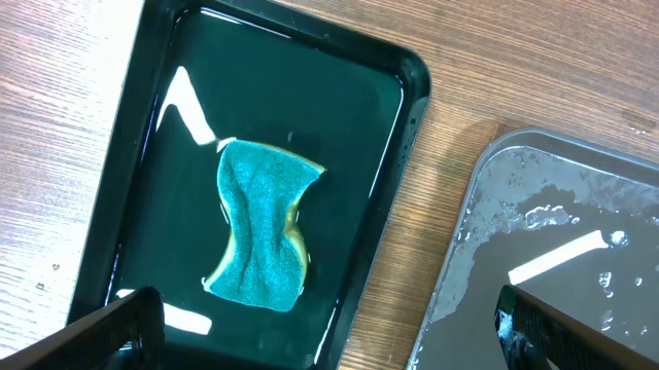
[request] Is the sponge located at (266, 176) beyond where the jaws end up after a 7 centimetres advance along their pointing direction? (Y/N)
[reply] Y
[request] Compute the lateral displacement of the sponge from the center of the fingertips. [cm] Use signs: + is right.
[reply] -4.2
